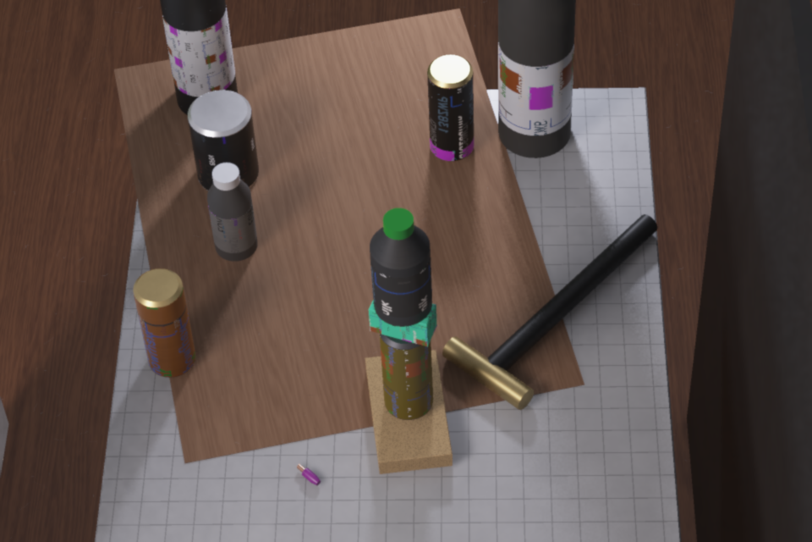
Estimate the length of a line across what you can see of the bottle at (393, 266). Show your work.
Physical size ~ 5.8 cm
Edges: (371, 268), (430, 265)
Apparent size = sqrt((430 - 371)**2 + (268 - 265)**2) = 59 px
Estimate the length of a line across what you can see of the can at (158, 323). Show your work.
Physical size ~ 5.2 cm
Edges: (141, 327), (188, 318)
Apparent size = sqrt((188 - 141)**2 + (327 - 318)**2) = 48 px
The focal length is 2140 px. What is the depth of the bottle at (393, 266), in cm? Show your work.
Depth = focal length * physical size / apparent size = 2140 * 5.8 / 59 = 210.4 cm
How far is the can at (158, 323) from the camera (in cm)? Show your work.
Depth = focal length * physical size / apparent size = 2140 * 5.2 / 48 = 231.8 cm
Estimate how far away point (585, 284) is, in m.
2.408
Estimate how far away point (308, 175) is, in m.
2.557
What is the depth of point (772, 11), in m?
2.209
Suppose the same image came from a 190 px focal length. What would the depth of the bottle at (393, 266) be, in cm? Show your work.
Depth = focal length * physical size / apparent size = 190 * 5.8 / 59 = 18.7 cm
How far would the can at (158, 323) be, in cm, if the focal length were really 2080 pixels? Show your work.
Depth = focal length * physical size / apparent size = 2080 * 5.2 / 48 = 225.3 cm
